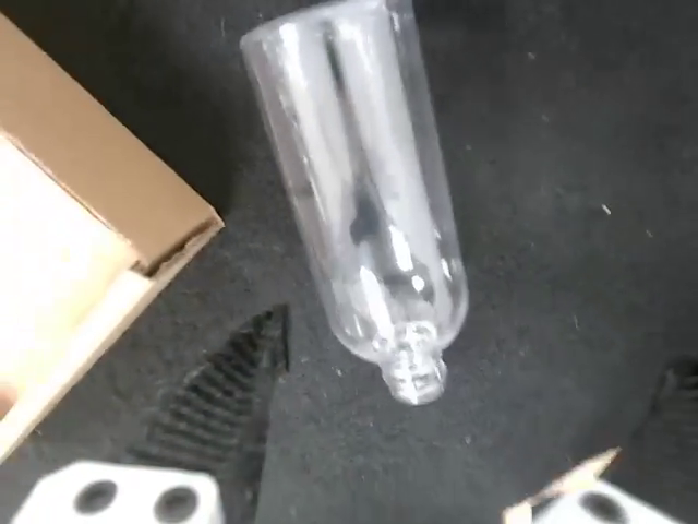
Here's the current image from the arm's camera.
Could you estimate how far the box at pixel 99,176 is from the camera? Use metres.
Roughly 0.130m from the viewpoint.
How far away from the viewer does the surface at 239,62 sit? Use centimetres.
14.9cm.
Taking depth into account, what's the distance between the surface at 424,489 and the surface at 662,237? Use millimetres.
Roughly 129mm.
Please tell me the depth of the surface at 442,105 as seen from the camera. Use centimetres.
Close to 14.3cm.
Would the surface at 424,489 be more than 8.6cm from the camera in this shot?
yes
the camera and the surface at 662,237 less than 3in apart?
no
